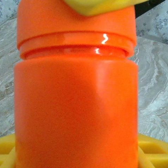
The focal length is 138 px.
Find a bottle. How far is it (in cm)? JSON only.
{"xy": [73, 115], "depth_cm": 4.6}
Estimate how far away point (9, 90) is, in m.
0.37
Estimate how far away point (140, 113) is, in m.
0.35
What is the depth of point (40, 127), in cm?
4.8
